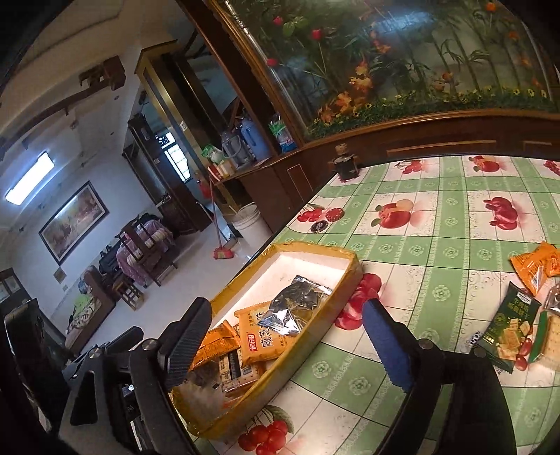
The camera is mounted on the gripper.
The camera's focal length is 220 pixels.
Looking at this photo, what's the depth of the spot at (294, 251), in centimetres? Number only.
37
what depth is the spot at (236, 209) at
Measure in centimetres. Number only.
223
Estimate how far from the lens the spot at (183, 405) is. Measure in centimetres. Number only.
20
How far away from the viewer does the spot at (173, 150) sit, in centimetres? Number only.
416
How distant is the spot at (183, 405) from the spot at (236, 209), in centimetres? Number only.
214
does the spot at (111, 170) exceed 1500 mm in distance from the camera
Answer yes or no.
Yes
